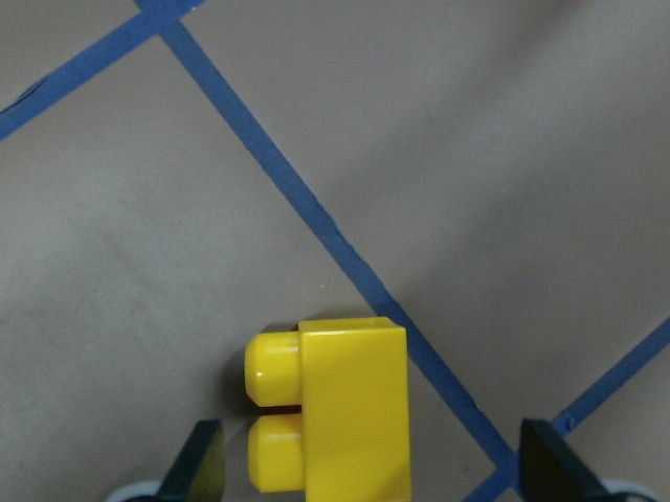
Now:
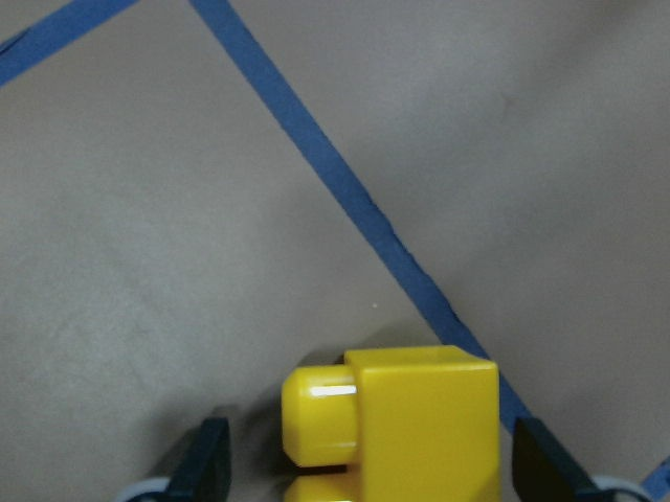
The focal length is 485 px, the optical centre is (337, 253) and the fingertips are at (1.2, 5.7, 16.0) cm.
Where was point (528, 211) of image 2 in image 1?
[445, 209]
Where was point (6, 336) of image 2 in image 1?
[38, 311]
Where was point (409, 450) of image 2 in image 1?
[339, 394]
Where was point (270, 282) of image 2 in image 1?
[239, 269]
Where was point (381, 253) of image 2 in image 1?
[328, 246]
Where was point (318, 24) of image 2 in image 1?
[274, 64]
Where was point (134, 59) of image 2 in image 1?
[129, 96]
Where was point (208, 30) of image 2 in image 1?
[186, 72]
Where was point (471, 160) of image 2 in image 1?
[400, 170]
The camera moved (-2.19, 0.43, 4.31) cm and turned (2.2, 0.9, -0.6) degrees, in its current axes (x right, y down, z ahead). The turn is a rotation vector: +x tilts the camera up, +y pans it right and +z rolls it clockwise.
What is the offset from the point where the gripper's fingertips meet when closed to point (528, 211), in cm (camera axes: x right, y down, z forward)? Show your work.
Same point in image 1: (445, 209)
Lens distortion: small
With the camera's turn undone = (445, 209) rotated by (-2.2, -0.9, 0.6) degrees = (437, 229)
Shift in x = 437 - 528 = -91 px
Pixels from centre = 437 - 337 = 100 px
Depth = (focal length * move right - pixels from centre * move ahead) / shift = (485 * (-2.19) - 100 * 4.31) / (-91) = (-1062.15 - 431) / (-91) = -1493.15 / (-91) = 16.4 cm
Right of the camera = (x - centre x) * depth / focal length = (528 - 337) * 16.4 / 485 = 6.5 cm
Down from the camera = (y - centre y) * depth / focal length = (211 - 253) * 16.4 / 485 = -1.4 cm
From the fingertips = (right, down, depth) - fingertips = (6.5, -1.4, 16.4) - (1.2, 5.7, 16.0) = (5.3, -7.1, 0.4) cm
Is that point where the fingertips would close? no
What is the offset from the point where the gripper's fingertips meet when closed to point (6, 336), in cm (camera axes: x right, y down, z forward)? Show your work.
Same point in image 1: (38, 311)
Lens distortion: small
With the camera's turn undone = (38, 311) rotated by (-2.2, -0.9, 0.6) degrees = (25, 327)
Shift in x = 25 - 6 = 19 px
Pixels from centre = 25 - 337 = -312 px
Depth = (focal length * move right - pixels from centre * move ahead) / shift = (485 * (-2.19) - (-312) * 4.31) / 19 = (-1062.15 - (-1344.72)) / 19 = 282.57 / 19 = 14.9 cm
Right of the camera = (x - centre x) * depth / focal length = (6 - 337) * 14.9 / 485 = -10.2 cm
Down from the camera = (y - centre y) * depth / focal length = (336 - 253) * 14.9 / 485 = 2.5 cm
From the fingertips = (right, down, depth) - fingertips = (-10.2, 2.5, 14.9) - (1.2, 5.7, 16.0) = (-11.4, -3.2, -1.1) cm
Is that point where the fingertips would close? no
